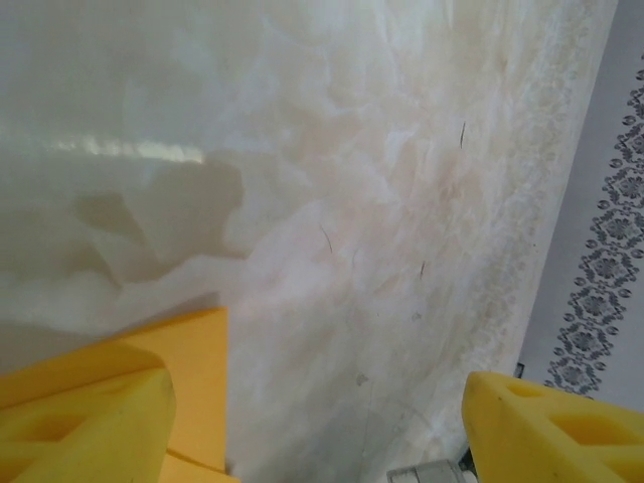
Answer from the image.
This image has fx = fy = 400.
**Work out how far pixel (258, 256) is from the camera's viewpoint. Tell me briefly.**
The range from the camera to pixel (258, 256) is 11.2 centimeters.

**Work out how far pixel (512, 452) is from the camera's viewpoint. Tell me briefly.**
The range from the camera to pixel (512, 452) is 7.2 centimeters.

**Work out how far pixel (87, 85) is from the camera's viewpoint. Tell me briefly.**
The range from the camera to pixel (87, 85) is 6.9 centimeters.

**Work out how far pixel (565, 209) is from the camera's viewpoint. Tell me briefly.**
The range from the camera to pixel (565, 209) is 58.2 centimeters.

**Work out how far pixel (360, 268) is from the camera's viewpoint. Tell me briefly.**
The range from the camera to pixel (360, 268) is 15.8 centimeters.

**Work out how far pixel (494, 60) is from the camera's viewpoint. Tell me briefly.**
The range from the camera to pixel (494, 60) is 21.4 centimeters.

